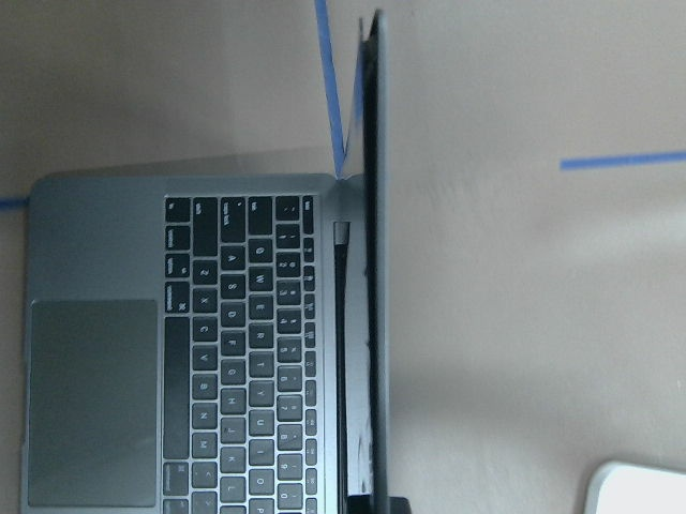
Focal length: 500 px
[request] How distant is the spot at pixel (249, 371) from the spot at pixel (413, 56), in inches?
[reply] roughly 11.4 in
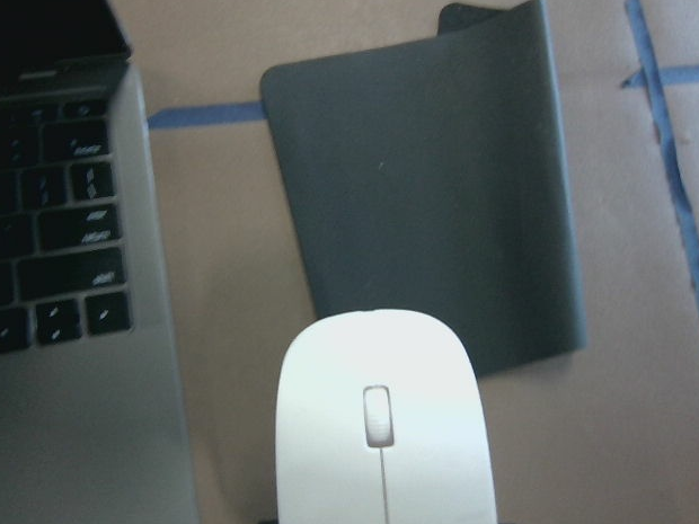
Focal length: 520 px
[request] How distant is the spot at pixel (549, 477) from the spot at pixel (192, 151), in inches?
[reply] roughly 8.7 in
